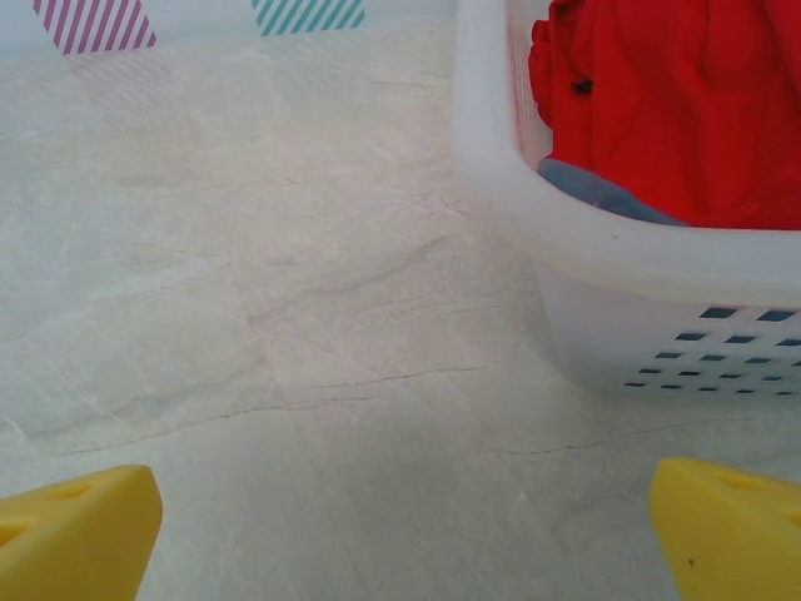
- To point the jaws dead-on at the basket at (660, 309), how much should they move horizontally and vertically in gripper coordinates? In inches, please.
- 2.2 inches right; 1.0 inches up
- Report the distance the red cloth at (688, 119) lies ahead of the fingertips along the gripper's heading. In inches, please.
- Roughly 5.5 inches
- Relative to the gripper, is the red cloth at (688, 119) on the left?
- No
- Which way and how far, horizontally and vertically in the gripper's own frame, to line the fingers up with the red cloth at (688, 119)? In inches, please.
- 4.5 inches right; 2.0 inches up
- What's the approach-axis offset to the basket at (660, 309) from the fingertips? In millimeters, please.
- Roughly 25 millimeters
